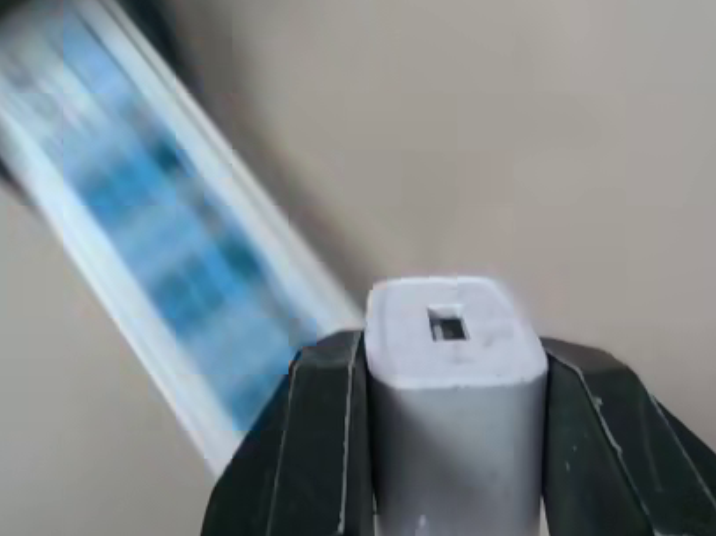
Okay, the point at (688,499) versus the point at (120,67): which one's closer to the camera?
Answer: the point at (688,499)
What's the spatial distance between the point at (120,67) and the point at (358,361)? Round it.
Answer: 16 centimetres
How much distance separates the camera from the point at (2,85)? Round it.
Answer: 21 centimetres
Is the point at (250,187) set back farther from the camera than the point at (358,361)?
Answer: yes
